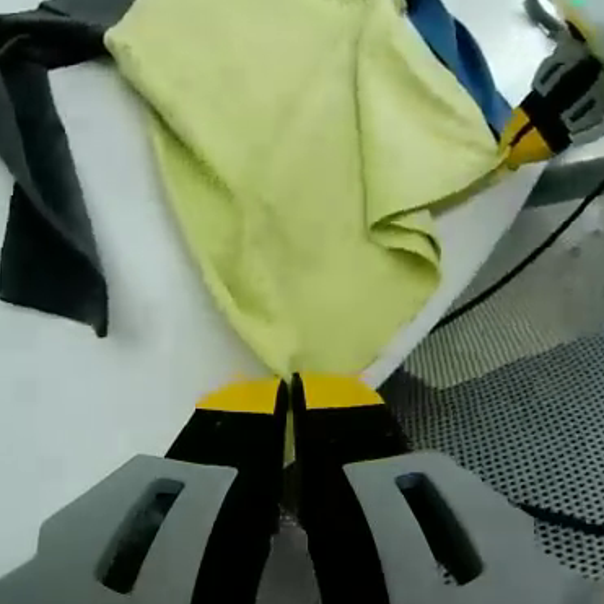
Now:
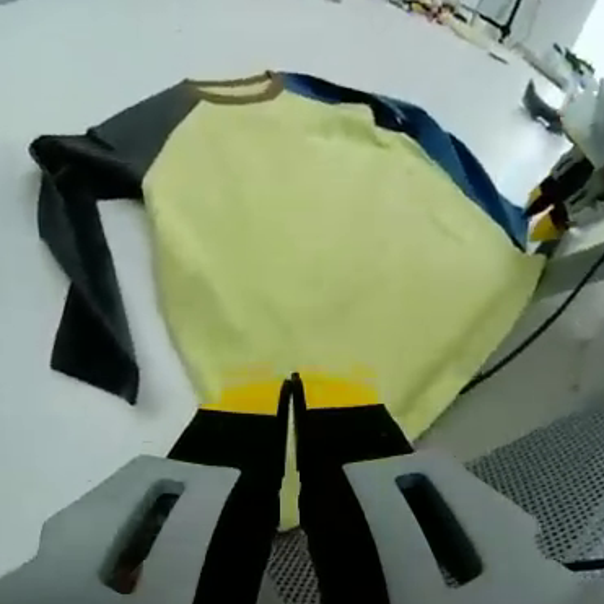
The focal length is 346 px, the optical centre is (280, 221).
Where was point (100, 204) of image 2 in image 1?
[51, 75]
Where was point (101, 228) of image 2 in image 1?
[53, 104]
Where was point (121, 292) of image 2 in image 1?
[77, 179]
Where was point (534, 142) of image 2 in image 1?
[534, 47]
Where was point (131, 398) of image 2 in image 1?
[100, 327]
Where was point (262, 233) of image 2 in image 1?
[258, 95]
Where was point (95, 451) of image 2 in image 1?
[60, 405]
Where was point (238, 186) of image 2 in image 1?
[225, 44]
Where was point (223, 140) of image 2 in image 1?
out of view
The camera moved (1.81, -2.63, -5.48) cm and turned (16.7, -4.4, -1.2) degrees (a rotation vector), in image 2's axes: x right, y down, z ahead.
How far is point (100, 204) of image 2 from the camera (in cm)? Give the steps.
Same point in image 1: (51, 75)
Lens distortion: too large to triangulate
Estimated depth: about 26.1 cm
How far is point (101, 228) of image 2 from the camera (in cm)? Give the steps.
Same point in image 1: (53, 104)
Lens distortion: too large to triangulate
Estimated depth: about 24.4 cm
